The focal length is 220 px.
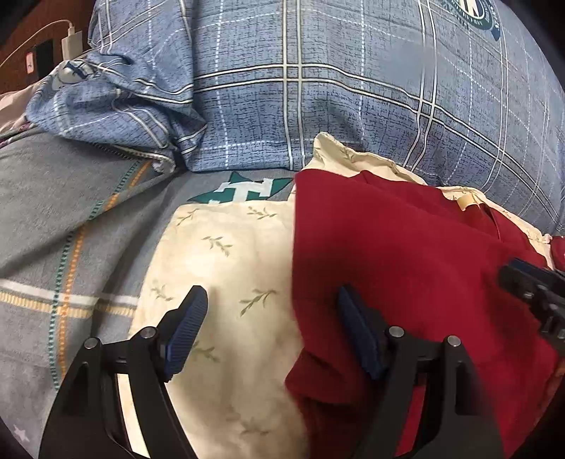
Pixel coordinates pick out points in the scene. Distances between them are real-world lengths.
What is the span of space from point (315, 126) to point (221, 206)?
0.122 m

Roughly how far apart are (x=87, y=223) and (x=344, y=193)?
0.193 metres

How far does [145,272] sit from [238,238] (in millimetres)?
82

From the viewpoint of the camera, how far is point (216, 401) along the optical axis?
0.283 feet

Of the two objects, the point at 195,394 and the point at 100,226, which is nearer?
the point at 195,394

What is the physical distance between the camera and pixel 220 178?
23.3 cm

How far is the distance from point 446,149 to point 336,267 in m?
0.210

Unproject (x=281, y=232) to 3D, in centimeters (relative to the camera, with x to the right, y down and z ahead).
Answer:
(0.7, 0.2, 15.8)

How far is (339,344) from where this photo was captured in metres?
0.093

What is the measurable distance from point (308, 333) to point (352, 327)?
25 millimetres

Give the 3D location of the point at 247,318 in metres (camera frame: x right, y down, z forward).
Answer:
(-0.014, 0.050, 0.117)

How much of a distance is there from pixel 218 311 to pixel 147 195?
13.4cm

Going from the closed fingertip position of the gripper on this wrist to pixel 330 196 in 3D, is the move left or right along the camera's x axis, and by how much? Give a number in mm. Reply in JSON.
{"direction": "right", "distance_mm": 38}

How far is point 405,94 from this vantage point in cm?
15.6

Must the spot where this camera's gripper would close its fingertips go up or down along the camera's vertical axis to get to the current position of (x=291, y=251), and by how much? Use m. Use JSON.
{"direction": "up", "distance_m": 0.020}

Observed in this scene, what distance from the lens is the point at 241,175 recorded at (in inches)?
9.30

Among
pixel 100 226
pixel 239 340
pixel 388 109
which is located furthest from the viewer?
pixel 388 109

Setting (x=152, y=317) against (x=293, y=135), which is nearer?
(x=152, y=317)

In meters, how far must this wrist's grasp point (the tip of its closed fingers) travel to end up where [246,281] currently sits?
0.016

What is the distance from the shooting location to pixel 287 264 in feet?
0.459

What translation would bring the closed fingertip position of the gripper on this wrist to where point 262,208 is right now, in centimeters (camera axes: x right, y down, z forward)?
(-0.7, -5.3, 4.8)

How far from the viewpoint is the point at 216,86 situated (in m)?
0.185

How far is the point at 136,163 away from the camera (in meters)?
0.176

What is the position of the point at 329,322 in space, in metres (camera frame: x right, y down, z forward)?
(0.030, 0.048, 0.105)

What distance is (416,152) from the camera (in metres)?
0.192

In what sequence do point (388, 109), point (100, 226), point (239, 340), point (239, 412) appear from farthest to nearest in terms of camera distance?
point (388, 109), point (100, 226), point (239, 340), point (239, 412)

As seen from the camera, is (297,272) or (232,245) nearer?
(297,272)
